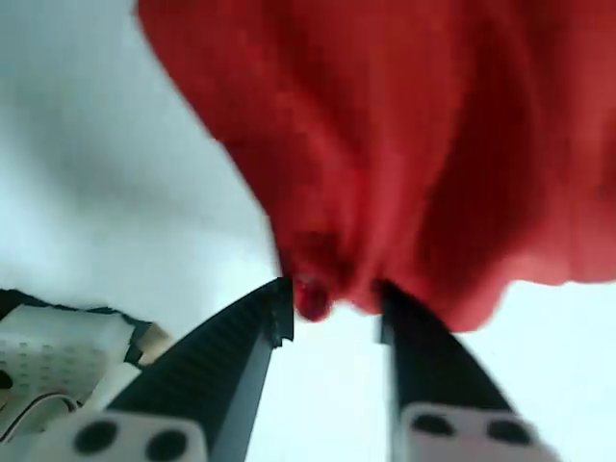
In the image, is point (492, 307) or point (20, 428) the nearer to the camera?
point (492, 307)

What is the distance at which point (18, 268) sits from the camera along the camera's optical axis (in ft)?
0.554

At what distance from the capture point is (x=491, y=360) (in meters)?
0.148

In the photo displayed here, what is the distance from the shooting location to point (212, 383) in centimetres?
8.9

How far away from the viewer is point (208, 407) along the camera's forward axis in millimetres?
83

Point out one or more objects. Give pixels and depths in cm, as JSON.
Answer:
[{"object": "red shirt", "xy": [405, 124], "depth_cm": 10.5}]

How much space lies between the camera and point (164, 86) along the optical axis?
115mm

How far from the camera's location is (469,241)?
0.388ft

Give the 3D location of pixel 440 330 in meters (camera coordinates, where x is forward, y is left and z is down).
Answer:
(0.107, -0.033, 0.026)

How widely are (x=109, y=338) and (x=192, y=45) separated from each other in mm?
119

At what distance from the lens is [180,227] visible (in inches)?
5.59

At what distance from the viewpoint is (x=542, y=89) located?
94 mm

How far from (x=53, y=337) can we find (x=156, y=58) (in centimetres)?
12.1

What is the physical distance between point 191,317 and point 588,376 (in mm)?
139

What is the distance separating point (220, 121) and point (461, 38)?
0.060 meters

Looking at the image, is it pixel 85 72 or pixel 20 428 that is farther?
pixel 20 428

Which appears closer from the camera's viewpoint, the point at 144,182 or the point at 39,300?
the point at 144,182

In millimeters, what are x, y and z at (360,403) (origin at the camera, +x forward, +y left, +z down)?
(176, -23, 72)
